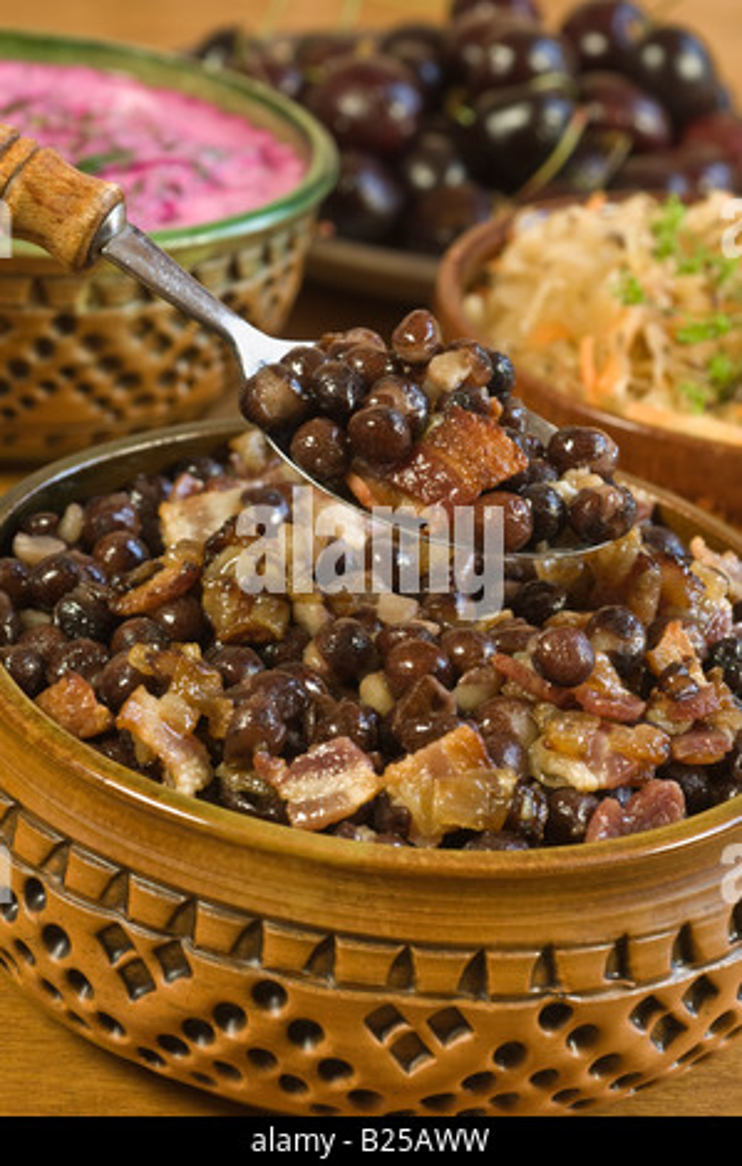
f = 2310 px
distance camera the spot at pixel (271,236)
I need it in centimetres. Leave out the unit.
48.6

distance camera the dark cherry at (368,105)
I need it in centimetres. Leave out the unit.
58.7

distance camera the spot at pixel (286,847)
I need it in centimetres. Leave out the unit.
31.0

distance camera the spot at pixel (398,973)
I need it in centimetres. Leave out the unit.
31.4

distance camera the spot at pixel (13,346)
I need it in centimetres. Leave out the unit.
46.2

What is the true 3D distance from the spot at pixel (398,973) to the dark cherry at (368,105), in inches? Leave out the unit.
12.8

